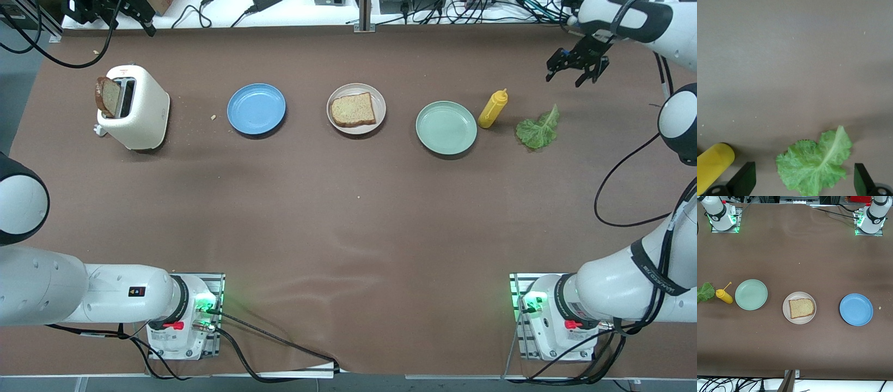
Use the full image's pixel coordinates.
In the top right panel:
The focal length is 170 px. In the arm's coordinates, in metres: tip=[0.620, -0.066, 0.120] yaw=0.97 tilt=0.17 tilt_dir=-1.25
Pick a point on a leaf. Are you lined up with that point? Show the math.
Leaf: pixel (816, 168)
Spot straight below the gripper: (817, 123)
Error right in the image: about 0.000 m
Error up in the image: about -0.073 m
Image right, in the arm's axes = (cos(yaw), sin(yaw)) = (cos(0.97), sin(0.97)) = (0.565, 0.825)
Image up, in the arm's axes = (-sin(yaw), cos(yaw)) = (-0.825, 0.565)
Move = error right * image right + error up * image up = 0.000 * (0.565, 0.825) + (-0.073) * (-0.825, 0.565) = (0.060, -0.041) m
New position = tip + move = (0.620, -0.066) + (0.060, -0.041) = (0.680, -0.107) m
Distance to move = sqrt(0.060^2 + (-0.041)^2) = 0.073 m
Lined up (within 0.02 m)? 0.073 >= 0.02, so no
